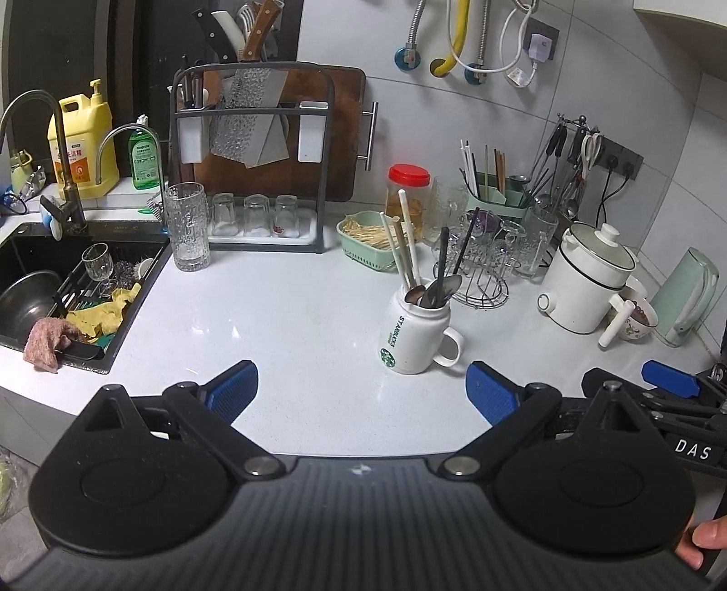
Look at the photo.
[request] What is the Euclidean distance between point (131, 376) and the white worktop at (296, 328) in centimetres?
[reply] 27.5 centimetres
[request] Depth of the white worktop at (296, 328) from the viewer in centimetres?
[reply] 53.5 centimetres
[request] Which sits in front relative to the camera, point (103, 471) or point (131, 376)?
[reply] point (103, 471)
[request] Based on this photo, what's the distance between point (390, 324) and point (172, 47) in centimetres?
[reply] 90.1 centimetres
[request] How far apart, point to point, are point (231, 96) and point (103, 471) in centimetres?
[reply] 59.9 centimetres
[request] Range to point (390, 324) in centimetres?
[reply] 45.7 centimetres
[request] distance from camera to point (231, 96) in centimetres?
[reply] 48.9 centimetres
